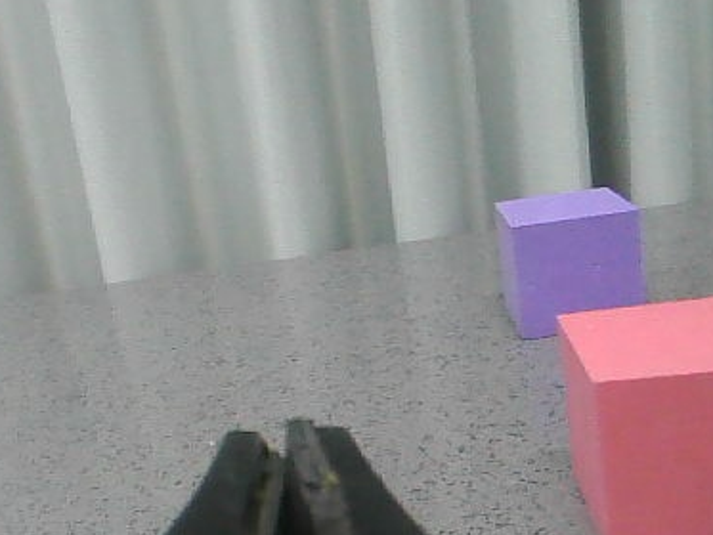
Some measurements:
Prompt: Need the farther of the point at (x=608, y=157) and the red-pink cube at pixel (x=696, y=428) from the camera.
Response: The point at (x=608, y=157).

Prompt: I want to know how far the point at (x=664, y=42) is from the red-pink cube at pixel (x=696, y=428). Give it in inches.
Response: About 18.2 in, straight-line.

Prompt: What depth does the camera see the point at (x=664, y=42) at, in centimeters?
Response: Roughly 68.1 cm.

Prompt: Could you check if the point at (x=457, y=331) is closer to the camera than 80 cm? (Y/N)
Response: Y

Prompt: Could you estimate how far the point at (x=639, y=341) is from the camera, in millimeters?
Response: Somewhere near 304 mm.

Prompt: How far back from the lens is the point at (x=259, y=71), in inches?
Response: Estimated at 26.6 in.

